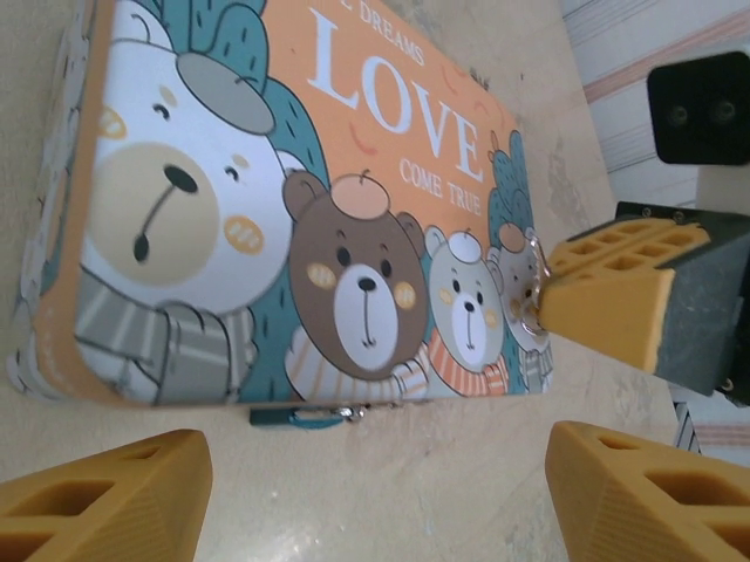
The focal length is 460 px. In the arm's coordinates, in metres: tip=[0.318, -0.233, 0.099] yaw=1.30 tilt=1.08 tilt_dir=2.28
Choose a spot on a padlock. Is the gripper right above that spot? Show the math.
Padlock: at (537, 275)
Spot straight below the gripper: (341, 444)
Gap right in the picture ≈ 0.081 m
Gap up in the picture ≈ 0.059 m
Picture right, in the arm's axes = (cos(yaw), sin(yaw)) = (cos(1.30), sin(1.30)) = (0.267, 0.964)
Picture up, in the arm's axes = (-sin(yaw), cos(yaw)) = (-0.964, 0.267)
Move = gap right * picture right + gap up * picture up = 0.081 * (0.267, 0.964) + 0.059 * (-0.964, 0.267) = (-0.035, 0.094) m
New position = tip + move = (0.318, -0.233) + (-0.035, 0.094) = (0.283, -0.139) m
Distance to move = sqrt((-0.035)^2 + 0.094^2) = 0.100 m
Lined up (within 0.02 m)? 0.100 >= 0.02, so no
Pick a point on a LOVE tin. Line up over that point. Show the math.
LOVE tin: at (387, 152)
Spot straight below the gripper: (341, 444)
Gap right in the picture ≈ 0.013 m
Gap up in the picture ≈ 0.081 m
Picture right, in the arm's axes = (cos(yaw), sin(yaw)) = (cos(1.30), sin(1.30)) = (0.267, 0.964)
Picture up, in the arm's axes = (-sin(yaw), cos(yaw)) = (-0.964, 0.267)
Move = gap right * picture right + gap up * picture up = 0.013 * (0.267, 0.964) + 0.081 * (-0.964, 0.267) = (-0.075, 0.034) m
New position = tip + move = (0.318, -0.233) + (-0.075, 0.034) = (0.243, -0.199) m
Distance to move = sqrt((-0.075)^2 + 0.034^2) = 0.082 m
Lined up before moving (within 0.02 m)? 0.082 >= 0.02, so no
